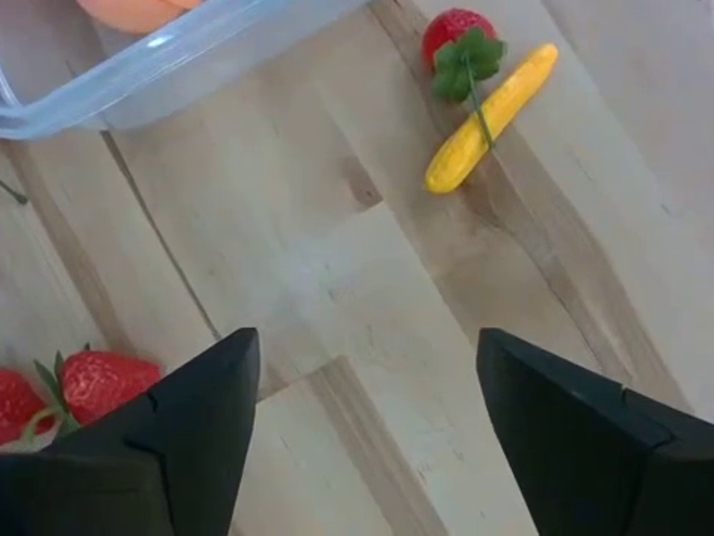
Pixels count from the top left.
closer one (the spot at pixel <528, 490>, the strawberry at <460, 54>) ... The spot at pixel <528, 490>.
